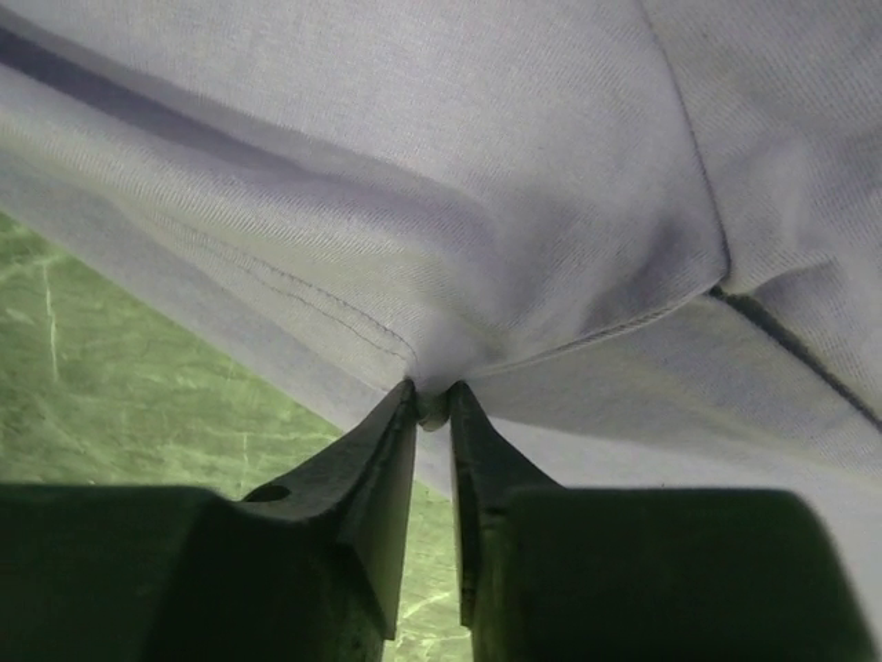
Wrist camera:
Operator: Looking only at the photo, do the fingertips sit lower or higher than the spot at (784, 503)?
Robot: higher
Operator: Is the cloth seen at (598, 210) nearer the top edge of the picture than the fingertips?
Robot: yes
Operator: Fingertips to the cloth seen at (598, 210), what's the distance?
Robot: around 71 millimeters
